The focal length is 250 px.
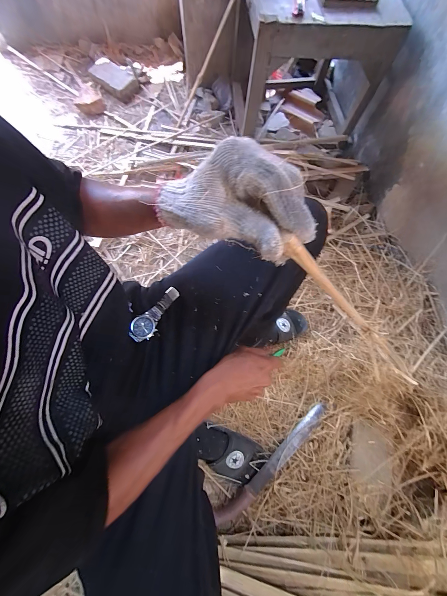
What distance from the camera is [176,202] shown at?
0.24m

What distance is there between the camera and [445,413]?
0.62 metres

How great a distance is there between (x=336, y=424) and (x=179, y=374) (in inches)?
18.51

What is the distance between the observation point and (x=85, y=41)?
1350mm

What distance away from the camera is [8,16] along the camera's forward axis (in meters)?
1.27

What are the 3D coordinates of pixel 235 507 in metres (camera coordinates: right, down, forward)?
(0.028, 0.482, 0.578)

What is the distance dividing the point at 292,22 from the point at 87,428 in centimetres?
105.2

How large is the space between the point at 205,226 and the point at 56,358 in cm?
23.5

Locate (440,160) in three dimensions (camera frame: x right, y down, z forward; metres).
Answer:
(0.616, -0.392, 0.715)

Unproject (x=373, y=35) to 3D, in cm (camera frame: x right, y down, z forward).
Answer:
(42.0, -73.6, 70.5)

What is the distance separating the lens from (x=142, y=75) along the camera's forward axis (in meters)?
1.26

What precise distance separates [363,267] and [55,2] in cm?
193.4

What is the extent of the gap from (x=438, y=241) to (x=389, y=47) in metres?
0.58

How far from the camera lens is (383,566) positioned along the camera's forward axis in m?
0.51

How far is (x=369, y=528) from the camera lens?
1.854 ft

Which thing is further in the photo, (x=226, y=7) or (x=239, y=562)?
(x=226, y=7)

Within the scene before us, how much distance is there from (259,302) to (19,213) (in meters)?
0.31

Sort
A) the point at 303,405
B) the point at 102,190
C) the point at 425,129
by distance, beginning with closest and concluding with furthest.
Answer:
the point at 102,190
the point at 303,405
the point at 425,129

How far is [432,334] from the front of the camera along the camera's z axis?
758 mm

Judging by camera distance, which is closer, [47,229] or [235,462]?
[47,229]

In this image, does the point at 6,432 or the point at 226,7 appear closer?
the point at 6,432

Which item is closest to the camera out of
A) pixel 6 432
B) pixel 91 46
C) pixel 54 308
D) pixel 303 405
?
pixel 6 432

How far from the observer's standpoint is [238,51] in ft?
3.40
